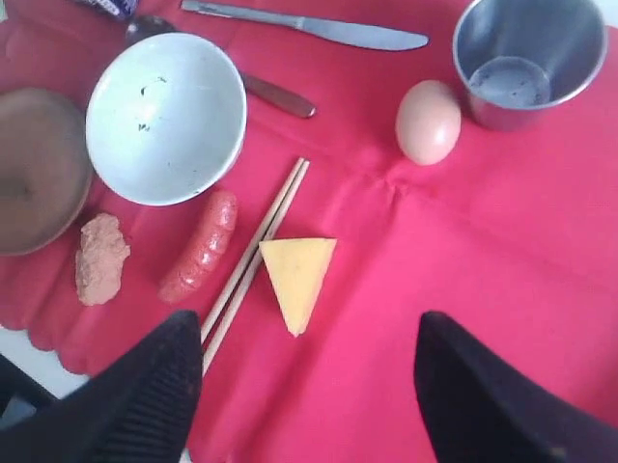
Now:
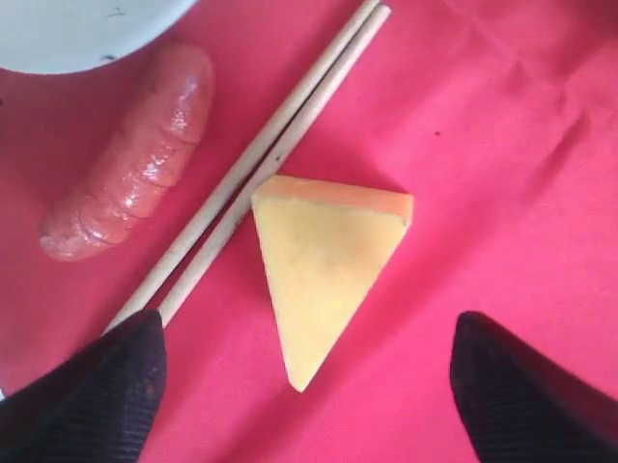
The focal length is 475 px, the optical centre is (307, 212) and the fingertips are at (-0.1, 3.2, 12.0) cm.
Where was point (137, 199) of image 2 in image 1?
[207, 261]
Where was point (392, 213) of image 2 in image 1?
[322, 237]
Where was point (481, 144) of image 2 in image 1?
[360, 210]
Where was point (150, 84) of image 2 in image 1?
[209, 207]
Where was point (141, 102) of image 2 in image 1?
[205, 215]
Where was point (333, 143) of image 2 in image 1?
[296, 222]
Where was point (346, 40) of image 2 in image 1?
[293, 176]
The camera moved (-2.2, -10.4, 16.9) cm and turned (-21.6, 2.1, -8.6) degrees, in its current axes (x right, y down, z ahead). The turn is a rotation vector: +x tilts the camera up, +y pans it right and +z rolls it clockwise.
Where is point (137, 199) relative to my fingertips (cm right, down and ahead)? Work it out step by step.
Match in image 1: (207, 261)
Lens distortion: small
With the camera's turn undone = (207, 261) rotated by (21.6, -2.1, 8.6) degrees = (192, 61)
Parallax in y = 61 - 199 = -138 px
Pixels from centre = 61 - 212 = -151 px
Depth = (focal length * move down - pixels from centre * move ahead) / parallax = (475 * (-10.4) - (-151) * 16.9) / (-138) = (-4940 - (-2551.9)) / (-138) = -2388.1 / (-138) = 17.3 cm
Right of the camera = (x - centre x) * depth / focal length = (137 - 307) * 17.3 / 475 = -6.2 cm
Down from the camera = (y - centre y) * depth / focal length = (199 - 212) * 17.3 / 475 = -0.5 cm
From the fingertips = (right, down, depth) - fingertips = (-6.2, -0.5, 17.3) - (-0.1, 3.2, 12.0) = (-6.1, -3.7, 5.3) cm
Between the fingers? no
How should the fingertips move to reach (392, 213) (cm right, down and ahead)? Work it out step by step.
Match in image 1: (322, 237)
Lens distortion: small
With the camera's turn undone = (322, 237) rotated by (21.6, -2.1, 8.6) degrees = (315, 54)
Parallax in y = 54 - 213 = -159 px
Pixels from centre = 54 - 212 = -158 px
Depth = (focal length * move down - pixels from centre * move ahead) / parallax = (475 * (-10.4) - (-158) * 16.9) / (-159) = (-4940 - (-2670.2)) / (-159) = -2269.8 / (-159) = 14.3 cm
Right of the camera = (x - centre x) * depth / focal length = (392 - 307) * 14.3 / 475 = 2.6 cm
Down from the camera = (y - centre y) * depth / focal length = (213 - 212) * 14.3 / 475 = 0.0 cm
From the fingertips = (right, down, depth) - fingertips = (2.6, 0.0, 14.3) - (-0.1, 3.2, 12.0) = (2.7, -3.2, 2.3) cm
Between the fingers? no
